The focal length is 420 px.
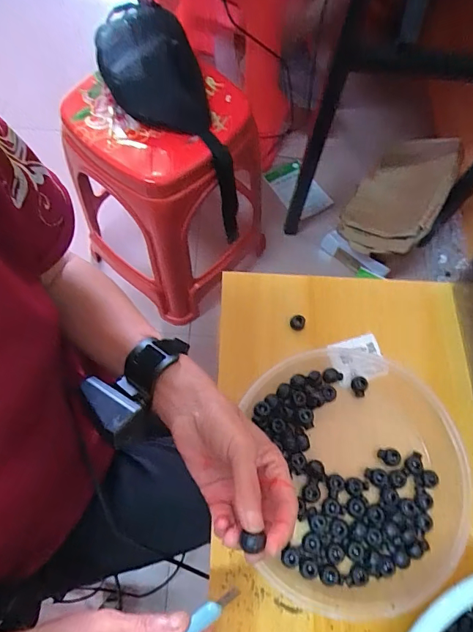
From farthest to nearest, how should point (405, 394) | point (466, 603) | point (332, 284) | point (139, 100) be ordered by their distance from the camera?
point (139, 100) > point (332, 284) > point (405, 394) > point (466, 603)

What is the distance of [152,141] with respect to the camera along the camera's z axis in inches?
24.66

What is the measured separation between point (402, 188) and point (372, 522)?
2.581ft

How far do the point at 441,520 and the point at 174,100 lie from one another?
0.627 metres

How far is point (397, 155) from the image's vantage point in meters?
1.036

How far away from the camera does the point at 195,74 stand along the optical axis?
626 millimetres

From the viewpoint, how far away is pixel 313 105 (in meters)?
1.009

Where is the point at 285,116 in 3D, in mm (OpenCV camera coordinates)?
(118, -483, 1008)

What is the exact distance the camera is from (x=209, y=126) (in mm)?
628

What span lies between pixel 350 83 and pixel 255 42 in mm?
344

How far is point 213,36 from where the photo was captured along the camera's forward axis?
1019 mm

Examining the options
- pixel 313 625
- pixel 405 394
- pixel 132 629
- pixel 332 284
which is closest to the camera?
pixel 132 629

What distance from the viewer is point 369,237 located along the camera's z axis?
931 millimetres

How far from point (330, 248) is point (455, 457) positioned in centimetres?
67.5

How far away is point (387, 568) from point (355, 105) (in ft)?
3.520

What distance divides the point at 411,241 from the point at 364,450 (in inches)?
23.85

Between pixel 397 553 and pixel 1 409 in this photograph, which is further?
pixel 397 553

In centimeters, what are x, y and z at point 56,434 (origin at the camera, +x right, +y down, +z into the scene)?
(-15.7, 10.3, 36.0)

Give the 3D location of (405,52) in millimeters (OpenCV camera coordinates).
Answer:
(277, -433, 682)

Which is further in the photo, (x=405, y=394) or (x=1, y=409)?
(x=405, y=394)

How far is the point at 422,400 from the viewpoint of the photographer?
428 mm

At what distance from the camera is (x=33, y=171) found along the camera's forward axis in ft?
1.001

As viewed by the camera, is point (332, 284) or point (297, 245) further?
point (297, 245)
